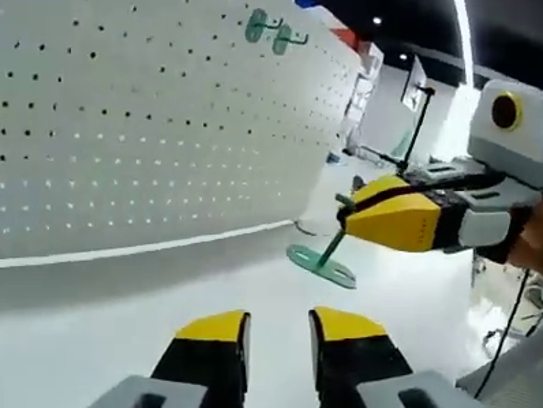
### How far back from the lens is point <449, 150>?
approx. 461.2 cm

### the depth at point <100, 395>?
approx. 16.4 cm

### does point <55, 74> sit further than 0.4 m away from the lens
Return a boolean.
false

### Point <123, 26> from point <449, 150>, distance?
approx. 567.0 cm

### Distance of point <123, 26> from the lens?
approx. 20.3 cm

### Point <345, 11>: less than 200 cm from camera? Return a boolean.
false

